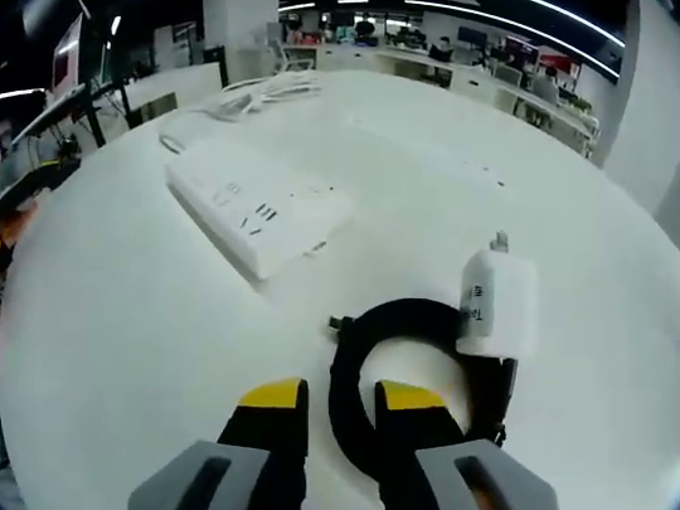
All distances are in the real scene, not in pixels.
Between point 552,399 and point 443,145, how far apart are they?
336 mm

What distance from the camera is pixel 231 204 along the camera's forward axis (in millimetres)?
183

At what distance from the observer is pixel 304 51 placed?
2.507 metres

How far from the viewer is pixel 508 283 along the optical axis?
0.102m

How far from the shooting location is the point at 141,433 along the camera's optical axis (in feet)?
0.305

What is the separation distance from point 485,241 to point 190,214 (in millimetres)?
264

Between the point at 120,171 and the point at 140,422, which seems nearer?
the point at 140,422

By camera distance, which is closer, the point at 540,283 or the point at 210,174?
the point at 540,283

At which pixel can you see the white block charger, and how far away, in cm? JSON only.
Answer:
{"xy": [495, 304], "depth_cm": 10.0}

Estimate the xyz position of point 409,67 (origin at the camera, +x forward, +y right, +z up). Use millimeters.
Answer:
(2237, 727, 1992)

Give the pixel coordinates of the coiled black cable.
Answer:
(374,339)

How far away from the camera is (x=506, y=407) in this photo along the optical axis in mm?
94

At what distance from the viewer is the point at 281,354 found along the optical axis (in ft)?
0.450

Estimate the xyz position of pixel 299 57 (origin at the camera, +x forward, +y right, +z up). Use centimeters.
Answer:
(245.1, -47.3, 230.7)

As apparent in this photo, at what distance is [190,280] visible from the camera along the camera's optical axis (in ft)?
0.555

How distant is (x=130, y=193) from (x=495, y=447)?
0.394m

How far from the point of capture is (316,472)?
0.094 meters

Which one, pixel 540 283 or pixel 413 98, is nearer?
pixel 540 283

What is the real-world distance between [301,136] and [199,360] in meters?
0.300
